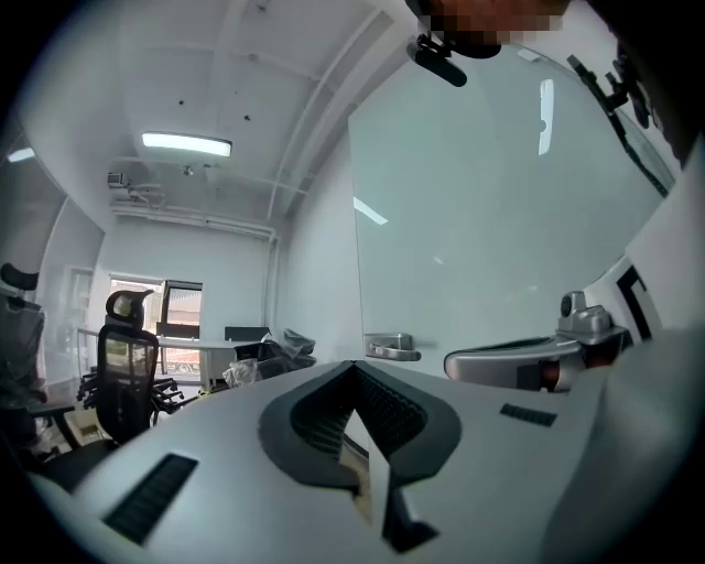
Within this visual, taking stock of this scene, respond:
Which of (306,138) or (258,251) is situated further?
(258,251)

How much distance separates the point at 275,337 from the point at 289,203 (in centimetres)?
253.9

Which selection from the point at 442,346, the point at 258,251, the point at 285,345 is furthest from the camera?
the point at 258,251

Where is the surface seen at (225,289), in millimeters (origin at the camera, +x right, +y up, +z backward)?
(-2179, -130, -2445)

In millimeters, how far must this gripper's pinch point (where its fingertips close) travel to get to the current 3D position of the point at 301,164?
2609

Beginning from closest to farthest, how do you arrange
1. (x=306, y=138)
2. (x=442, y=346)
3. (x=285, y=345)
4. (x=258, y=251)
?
1. (x=442, y=346)
2. (x=285, y=345)
3. (x=306, y=138)
4. (x=258, y=251)

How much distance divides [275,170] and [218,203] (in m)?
1.318

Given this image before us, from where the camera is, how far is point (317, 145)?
176.6 cm

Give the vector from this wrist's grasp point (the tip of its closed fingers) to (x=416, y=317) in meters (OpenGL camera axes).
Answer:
(0.153, -0.038, -0.290)

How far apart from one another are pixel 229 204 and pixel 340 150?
232.5cm

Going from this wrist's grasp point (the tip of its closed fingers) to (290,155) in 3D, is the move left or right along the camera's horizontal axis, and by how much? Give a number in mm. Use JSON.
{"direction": "left", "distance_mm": 963}

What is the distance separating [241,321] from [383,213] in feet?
9.667

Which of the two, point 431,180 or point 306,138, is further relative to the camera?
point 306,138

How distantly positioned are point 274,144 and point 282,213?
1.364 m

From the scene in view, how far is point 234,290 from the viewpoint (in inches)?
99.59

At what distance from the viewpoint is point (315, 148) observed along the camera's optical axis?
1.788m

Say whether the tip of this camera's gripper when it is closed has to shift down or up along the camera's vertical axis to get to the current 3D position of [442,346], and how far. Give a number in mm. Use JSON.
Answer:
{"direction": "down", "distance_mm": 94}

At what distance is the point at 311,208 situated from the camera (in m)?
2.426

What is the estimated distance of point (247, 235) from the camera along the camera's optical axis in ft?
9.198

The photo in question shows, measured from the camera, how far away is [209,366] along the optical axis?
200.1cm

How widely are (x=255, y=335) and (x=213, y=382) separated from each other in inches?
42.73

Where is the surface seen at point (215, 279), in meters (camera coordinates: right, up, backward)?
(-2.344, 0.040, -2.375)

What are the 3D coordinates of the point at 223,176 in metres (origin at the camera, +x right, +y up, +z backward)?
(-2.252, 1.823, -2.173)

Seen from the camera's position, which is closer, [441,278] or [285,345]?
[441,278]

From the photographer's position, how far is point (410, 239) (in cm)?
43.8

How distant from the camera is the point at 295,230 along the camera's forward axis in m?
2.945

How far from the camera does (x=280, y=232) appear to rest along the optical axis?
3.145m
